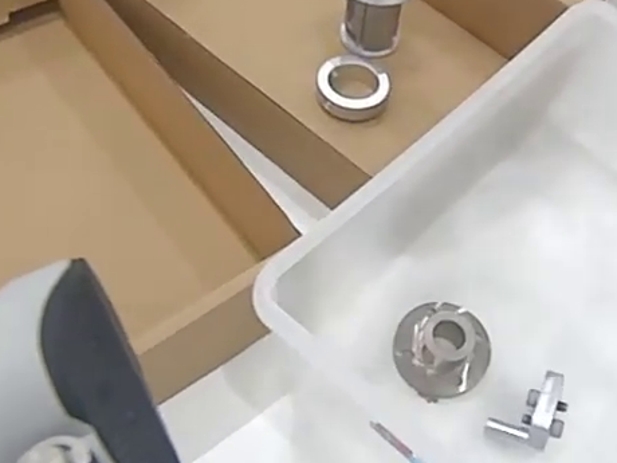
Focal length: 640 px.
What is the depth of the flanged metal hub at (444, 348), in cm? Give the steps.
True size ≈ 5.2 cm
Endpoints: (399, 371), (483, 329)
Size in the image = √((483 − 399)² + (371 − 329)²) = 94 px
Distance from the camera = focal length × true size ÷ size in the image = 640 × 5.2 ÷ 94 = 35.4 cm
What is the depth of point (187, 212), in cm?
38.7
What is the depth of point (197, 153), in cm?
37.8
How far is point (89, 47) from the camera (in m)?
0.430
